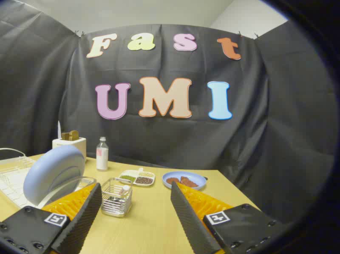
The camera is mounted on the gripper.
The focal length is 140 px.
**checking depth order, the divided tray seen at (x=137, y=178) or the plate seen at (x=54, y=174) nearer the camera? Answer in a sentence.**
The nearer to the camera, of the divided tray seen at (x=137, y=178) and the plate seen at (x=54, y=174), is the plate.

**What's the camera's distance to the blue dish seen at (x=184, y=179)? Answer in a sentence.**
The estimated depth of the blue dish seen at (x=184, y=179) from the camera is 58.4 centimetres.

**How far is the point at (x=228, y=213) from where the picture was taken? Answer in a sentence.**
The point at (x=228, y=213) appears at a camera distance of 7.0 centimetres.

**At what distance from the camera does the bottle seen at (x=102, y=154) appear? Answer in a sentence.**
The camera is separated from the bottle seen at (x=102, y=154) by 63.0 centimetres.

